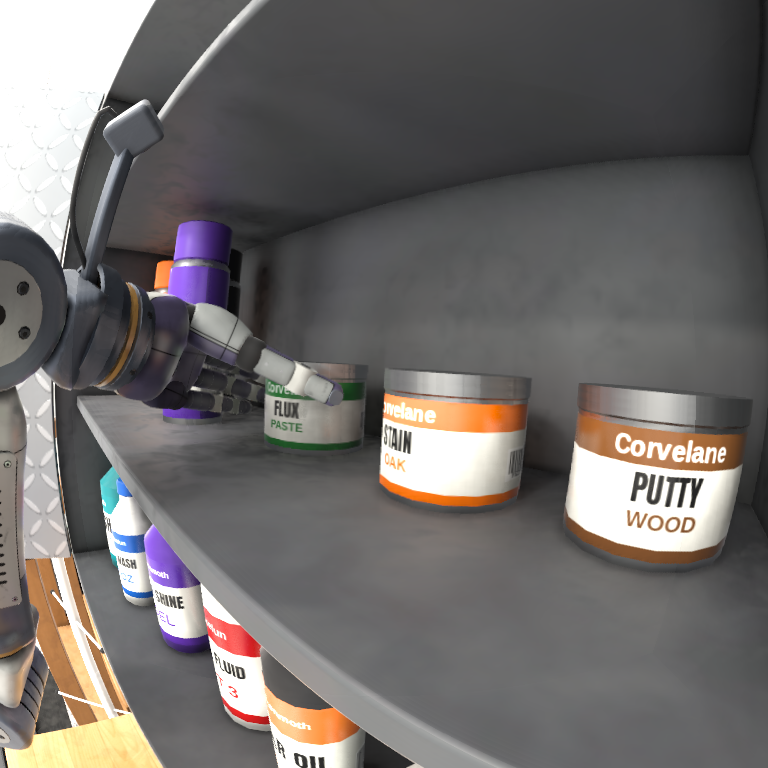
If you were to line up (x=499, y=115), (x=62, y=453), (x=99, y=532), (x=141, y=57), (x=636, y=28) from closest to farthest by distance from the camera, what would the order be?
(x=636, y=28) < (x=499, y=115) < (x=141, y=57) < (x=62, y=453) < (x=99, y=532)

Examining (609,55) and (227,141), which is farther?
(227,141)

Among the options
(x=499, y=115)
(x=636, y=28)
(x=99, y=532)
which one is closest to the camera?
(x=636, y=28)

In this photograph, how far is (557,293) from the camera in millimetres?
257

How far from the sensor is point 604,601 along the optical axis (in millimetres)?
99

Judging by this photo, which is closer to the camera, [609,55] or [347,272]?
[609,55]

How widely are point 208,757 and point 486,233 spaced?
48.6cm

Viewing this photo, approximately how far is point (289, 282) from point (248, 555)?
1.295 ft

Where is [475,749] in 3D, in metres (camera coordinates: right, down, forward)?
(0.017, 0.069, 0.051)

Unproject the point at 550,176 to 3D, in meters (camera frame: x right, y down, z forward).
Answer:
(0.125, -0.156, 0.253)

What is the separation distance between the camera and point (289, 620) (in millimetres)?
92

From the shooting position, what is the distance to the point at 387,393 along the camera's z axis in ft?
0.68

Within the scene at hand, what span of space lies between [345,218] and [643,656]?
0.43m

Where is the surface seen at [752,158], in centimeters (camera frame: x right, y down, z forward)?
(23.6, -14.4, 14.6)

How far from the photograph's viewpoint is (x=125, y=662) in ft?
0.92

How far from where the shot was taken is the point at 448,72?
0.527ft

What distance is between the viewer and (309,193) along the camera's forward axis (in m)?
0.34

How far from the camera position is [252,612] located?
9.6 cm

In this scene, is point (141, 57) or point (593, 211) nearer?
point (593, 211)

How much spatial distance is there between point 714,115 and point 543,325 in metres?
0.19

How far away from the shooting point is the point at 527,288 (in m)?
0.27

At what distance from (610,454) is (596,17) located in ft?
0.60

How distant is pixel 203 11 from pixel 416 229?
0.39 m
